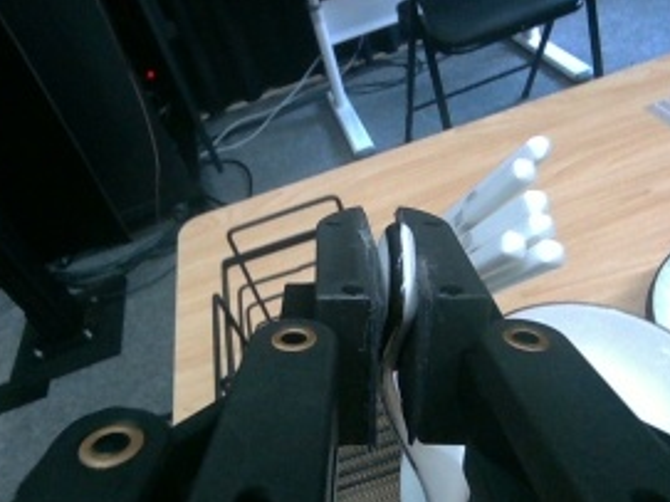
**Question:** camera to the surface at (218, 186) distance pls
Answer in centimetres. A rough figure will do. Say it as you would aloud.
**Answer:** One hundred eighty-three centimetres

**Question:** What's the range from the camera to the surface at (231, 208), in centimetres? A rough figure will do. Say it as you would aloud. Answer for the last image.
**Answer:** Fifty-eight centimetres

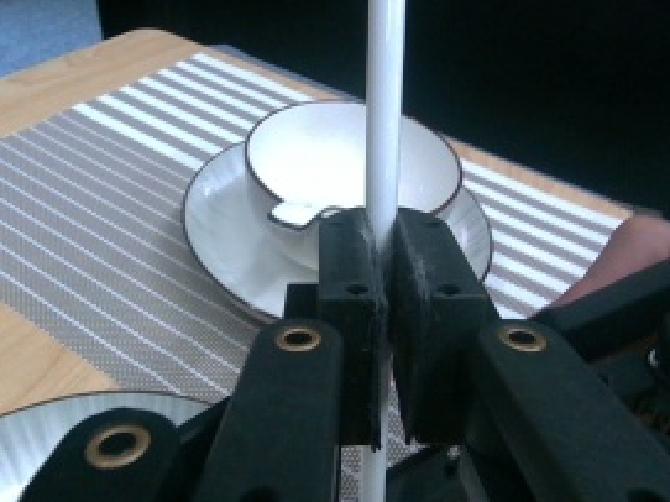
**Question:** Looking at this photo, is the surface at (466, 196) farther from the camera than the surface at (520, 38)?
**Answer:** No

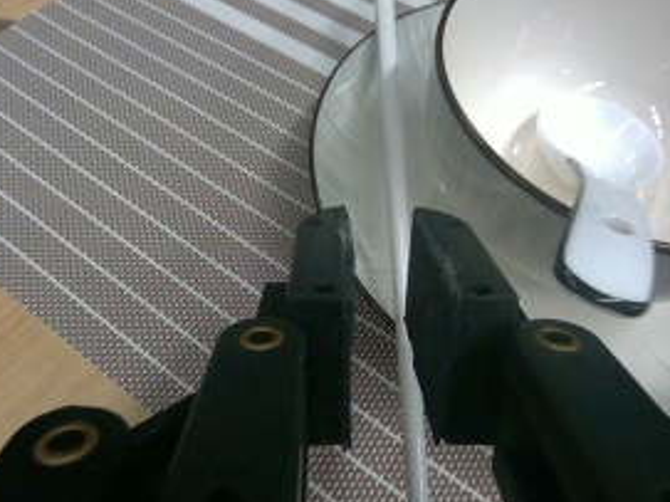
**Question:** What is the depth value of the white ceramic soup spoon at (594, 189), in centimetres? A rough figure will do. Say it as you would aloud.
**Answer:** Twelve centimetres

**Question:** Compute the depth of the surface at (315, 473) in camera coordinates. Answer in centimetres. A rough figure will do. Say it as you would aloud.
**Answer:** Sixteen centimetres

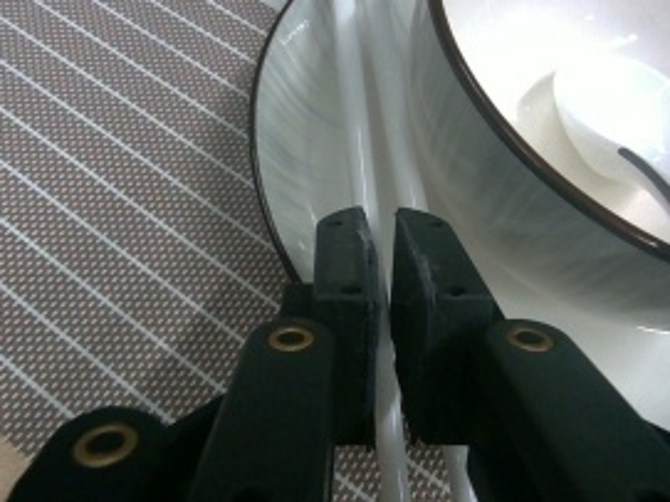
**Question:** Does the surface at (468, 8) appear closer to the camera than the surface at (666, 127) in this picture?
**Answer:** Yes

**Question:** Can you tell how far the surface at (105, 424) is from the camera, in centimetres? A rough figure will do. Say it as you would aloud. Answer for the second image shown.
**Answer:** Six centimetres

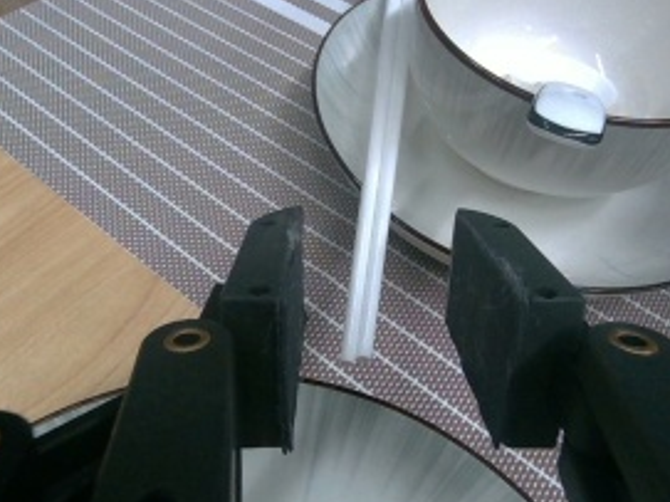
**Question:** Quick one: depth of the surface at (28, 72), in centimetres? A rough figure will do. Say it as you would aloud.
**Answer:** Twenty-five centimetres

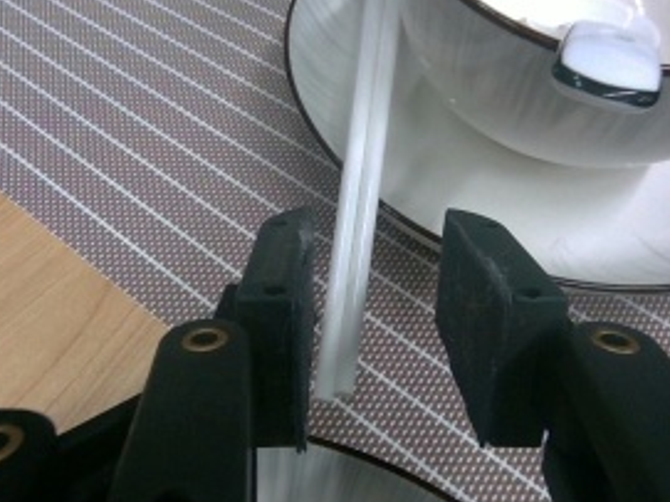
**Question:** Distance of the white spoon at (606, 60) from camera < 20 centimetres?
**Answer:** Yes

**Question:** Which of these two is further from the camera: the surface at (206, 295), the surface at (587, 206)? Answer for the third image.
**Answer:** The surface at (206, 295)

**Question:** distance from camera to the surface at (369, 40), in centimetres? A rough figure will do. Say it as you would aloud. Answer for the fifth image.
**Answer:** Twenty-four centimetres

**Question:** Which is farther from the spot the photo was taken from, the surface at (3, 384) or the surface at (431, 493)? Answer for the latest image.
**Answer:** The surface at (3, 384)

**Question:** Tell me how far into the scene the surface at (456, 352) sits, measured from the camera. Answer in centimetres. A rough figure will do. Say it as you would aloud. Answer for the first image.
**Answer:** Eight centimetres

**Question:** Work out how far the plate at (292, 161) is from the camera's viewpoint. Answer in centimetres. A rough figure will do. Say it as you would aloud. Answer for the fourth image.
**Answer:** Thirteen centimetres

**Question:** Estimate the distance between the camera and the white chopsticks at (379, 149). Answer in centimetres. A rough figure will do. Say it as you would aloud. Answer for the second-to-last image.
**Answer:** Eighteen centimetres

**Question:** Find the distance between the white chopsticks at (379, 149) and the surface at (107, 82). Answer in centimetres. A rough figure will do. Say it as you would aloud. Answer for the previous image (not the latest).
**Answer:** Fifteen centimetres

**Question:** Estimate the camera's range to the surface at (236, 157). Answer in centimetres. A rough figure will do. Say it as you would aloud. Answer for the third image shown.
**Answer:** Twenty-one centimetres

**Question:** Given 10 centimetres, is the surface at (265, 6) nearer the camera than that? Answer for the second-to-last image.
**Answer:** No

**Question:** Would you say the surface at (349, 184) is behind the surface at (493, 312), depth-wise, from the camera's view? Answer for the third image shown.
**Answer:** Yes

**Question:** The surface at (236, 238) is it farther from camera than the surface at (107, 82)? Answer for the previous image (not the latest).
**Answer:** No

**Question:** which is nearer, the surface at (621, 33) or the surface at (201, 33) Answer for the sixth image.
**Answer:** The surface at (621, 33)

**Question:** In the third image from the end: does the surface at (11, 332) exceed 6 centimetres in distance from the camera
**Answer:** Yes

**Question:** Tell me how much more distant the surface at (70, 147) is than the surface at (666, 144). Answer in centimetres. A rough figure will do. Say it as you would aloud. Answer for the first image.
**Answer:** Eighty centimetres

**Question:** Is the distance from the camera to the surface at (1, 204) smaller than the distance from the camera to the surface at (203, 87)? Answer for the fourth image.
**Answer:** Yes

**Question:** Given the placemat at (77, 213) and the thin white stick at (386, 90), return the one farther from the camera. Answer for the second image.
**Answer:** The placemat

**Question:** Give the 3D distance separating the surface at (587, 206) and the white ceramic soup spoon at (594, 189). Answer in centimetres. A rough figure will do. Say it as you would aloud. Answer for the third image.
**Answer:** One centimetre

